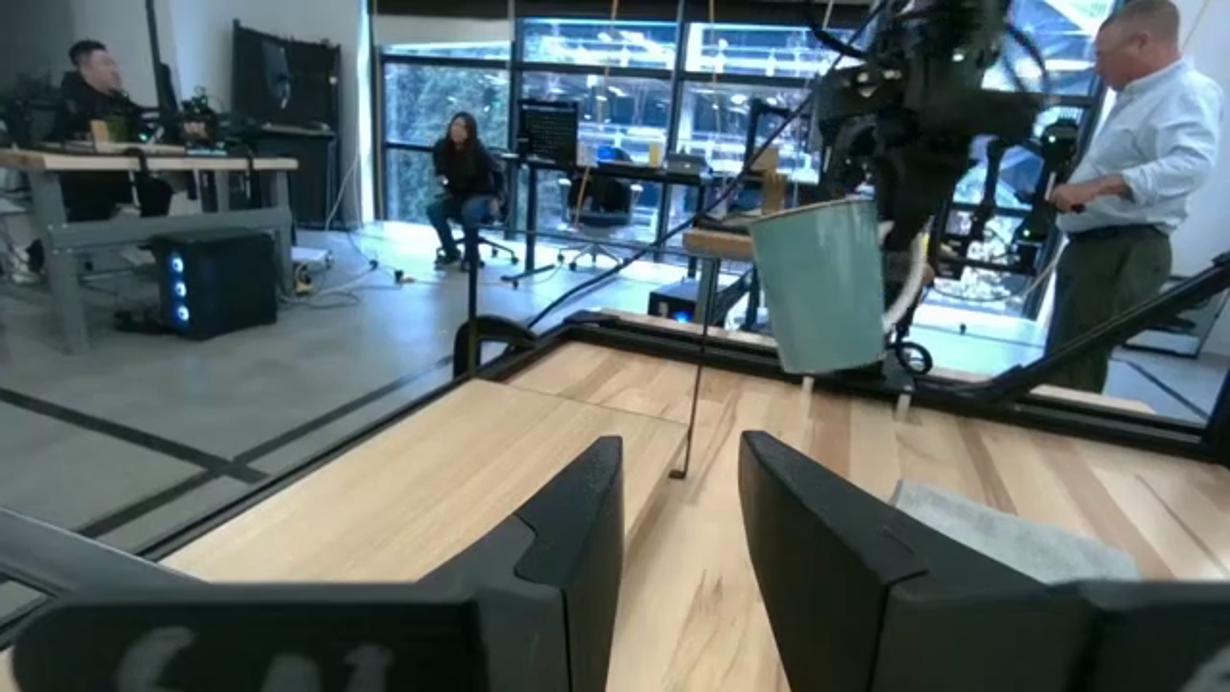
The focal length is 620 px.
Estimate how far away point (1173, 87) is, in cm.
176.0
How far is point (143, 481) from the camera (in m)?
1.747
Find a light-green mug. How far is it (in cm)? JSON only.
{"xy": [817, 241], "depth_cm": 43.6}
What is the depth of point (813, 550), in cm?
7.4
